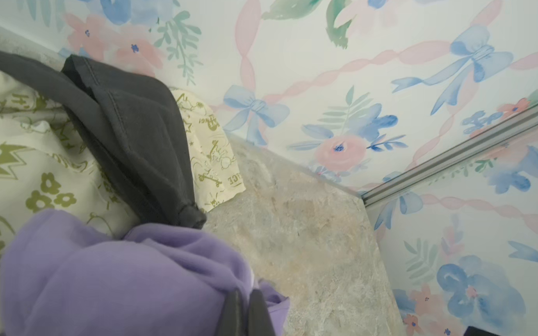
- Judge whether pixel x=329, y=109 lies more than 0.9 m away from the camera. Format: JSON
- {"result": false}
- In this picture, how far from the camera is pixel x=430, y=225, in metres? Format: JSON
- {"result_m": 0.734}
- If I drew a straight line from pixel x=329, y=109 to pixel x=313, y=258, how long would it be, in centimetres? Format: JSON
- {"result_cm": 28.5}
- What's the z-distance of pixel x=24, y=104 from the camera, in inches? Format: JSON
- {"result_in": 7.8}
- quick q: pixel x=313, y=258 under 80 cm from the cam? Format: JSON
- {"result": true}
